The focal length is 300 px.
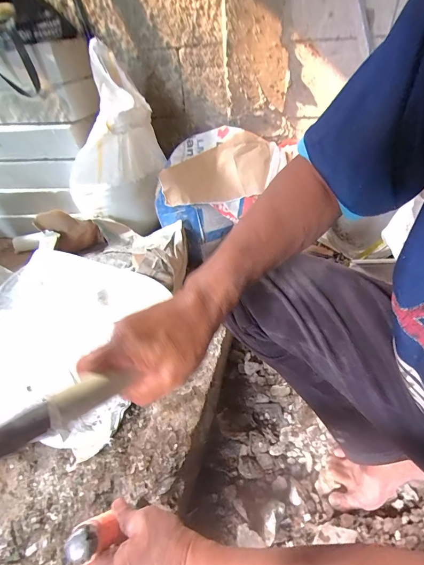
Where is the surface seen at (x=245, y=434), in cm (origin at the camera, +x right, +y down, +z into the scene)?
(6.8, 30.7, 60.0)

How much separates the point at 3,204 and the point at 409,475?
1314 mm

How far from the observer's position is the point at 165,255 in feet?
2.51

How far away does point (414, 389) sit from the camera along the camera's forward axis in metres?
0.31

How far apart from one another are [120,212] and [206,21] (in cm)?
56.5

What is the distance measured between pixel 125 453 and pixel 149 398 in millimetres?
359

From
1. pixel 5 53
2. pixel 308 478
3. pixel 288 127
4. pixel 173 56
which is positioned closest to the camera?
pixel 308 478

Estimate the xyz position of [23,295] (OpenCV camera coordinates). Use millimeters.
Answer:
(-463, 31, 731)

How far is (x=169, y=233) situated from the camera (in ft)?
2.83

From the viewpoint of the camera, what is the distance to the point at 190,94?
929mm

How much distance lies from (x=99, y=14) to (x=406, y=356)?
983 millimetres

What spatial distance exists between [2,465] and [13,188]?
2.810 feet

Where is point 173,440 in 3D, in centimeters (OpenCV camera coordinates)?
(-6.2, 25.8, 48.7)

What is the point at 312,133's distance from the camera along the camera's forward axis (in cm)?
30.7

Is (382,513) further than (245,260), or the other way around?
(382,513)

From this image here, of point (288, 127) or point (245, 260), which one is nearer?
point (245, 260)

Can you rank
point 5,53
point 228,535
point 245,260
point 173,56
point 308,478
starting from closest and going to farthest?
1. point 245,260
2. point 228,535
3. point 308,478
4. point 5,53
5. point 173,56

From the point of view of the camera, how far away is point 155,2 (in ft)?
2.46

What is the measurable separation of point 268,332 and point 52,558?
1.490 ft

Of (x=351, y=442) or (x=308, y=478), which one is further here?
(x=308, y=478)

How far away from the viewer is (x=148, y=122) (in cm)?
83.7

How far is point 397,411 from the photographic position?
35.0 centimetres

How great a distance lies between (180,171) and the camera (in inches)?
32.23
